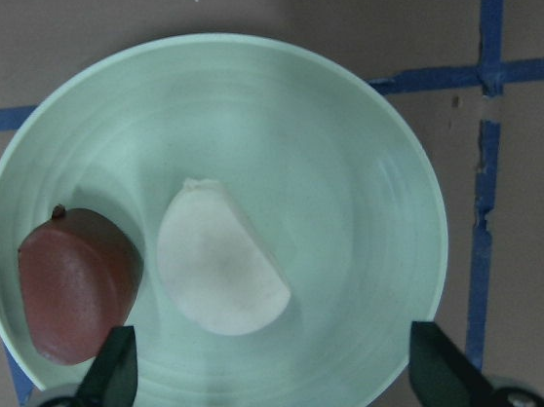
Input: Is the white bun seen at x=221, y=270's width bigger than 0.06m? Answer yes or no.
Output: no
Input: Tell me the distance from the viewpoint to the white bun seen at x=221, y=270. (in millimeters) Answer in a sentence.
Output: The camera is separated from the white bun seen at x=221, y=270 by 185mm.
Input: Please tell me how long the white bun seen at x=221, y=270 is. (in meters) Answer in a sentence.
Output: The real-world length of the white bun seen at x=221, y=270 comes to approximately 0.062m.
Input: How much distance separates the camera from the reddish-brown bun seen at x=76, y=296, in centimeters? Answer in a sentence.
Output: Measured from the camera, the reddish-brown bun seen at x=76, y=296 is 17.9cm away.
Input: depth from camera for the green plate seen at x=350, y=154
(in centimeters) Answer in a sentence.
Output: Measured from the camera, the green plate seen at x=350, y=154 is 20.0cm away.
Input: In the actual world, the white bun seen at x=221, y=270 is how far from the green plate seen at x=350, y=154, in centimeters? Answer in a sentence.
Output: The estimated distance from the green plate seen at x=350, y=154 to the white bun seen at x=221, y=270 is 7.6cm.
